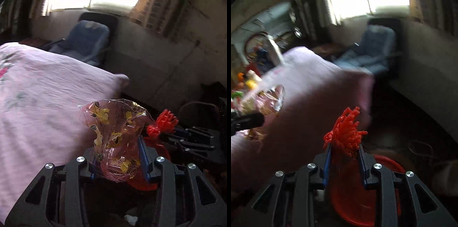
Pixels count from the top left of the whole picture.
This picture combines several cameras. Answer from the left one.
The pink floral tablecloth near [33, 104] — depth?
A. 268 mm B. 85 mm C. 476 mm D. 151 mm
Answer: D.
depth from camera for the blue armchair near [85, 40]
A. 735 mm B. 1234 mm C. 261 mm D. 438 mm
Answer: A.
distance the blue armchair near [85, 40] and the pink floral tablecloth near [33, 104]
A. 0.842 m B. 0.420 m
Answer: A.
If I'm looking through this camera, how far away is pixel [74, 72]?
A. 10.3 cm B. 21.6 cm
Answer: B.
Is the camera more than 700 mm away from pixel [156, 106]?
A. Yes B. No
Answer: A.
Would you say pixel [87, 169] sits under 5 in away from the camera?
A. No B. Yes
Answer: B.
